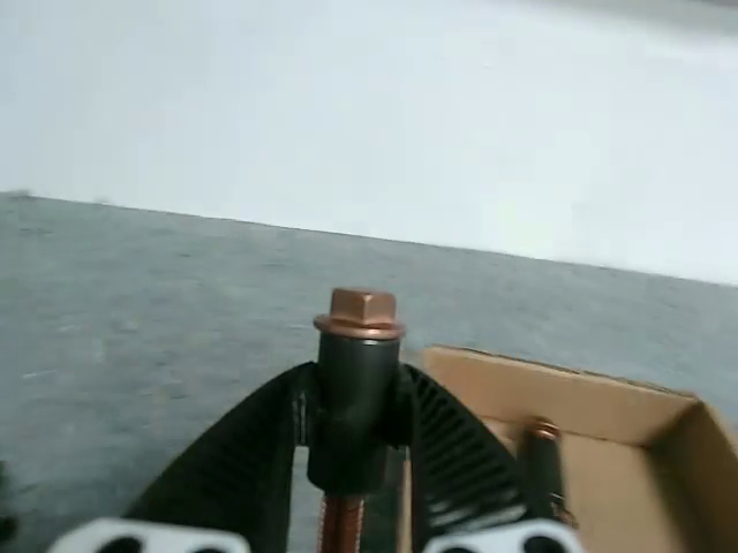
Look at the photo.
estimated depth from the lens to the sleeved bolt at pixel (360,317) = 112 millimeters
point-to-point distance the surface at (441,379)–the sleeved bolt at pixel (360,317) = 177 millimeters
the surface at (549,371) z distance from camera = 270 millimeters
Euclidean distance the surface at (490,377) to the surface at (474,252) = 199 millimeters
